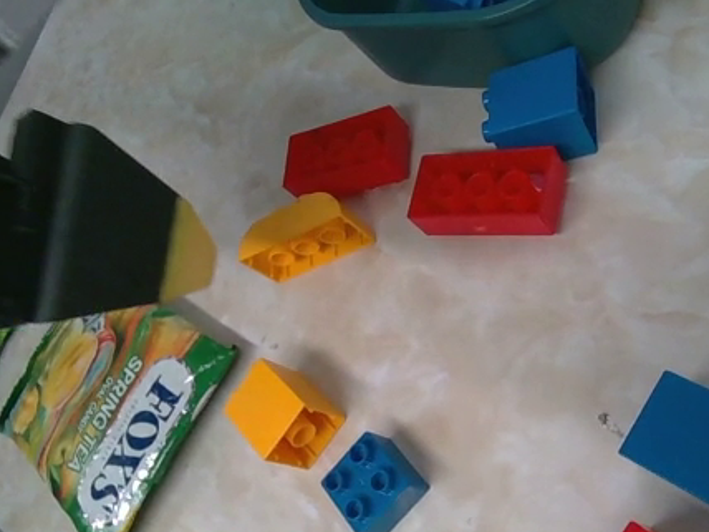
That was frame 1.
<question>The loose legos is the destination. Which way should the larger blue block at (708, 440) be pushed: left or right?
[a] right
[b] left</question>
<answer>b</answer>
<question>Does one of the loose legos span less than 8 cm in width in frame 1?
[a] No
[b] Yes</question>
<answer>b</answer>
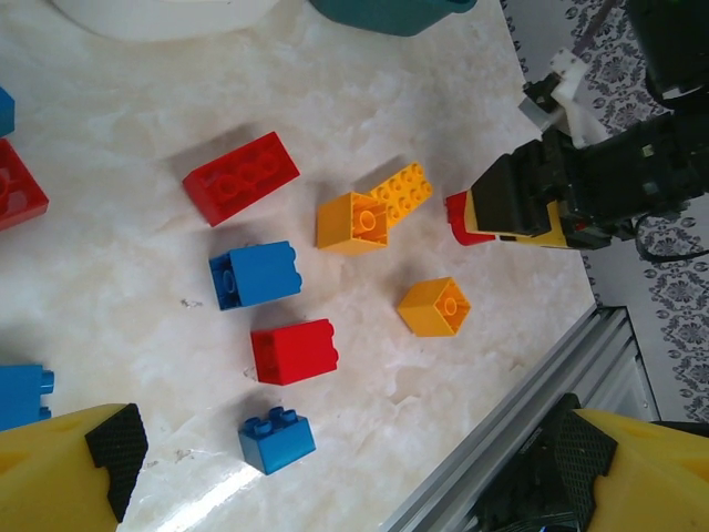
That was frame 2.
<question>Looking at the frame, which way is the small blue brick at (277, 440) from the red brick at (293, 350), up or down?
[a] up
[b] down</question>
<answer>b</answer>
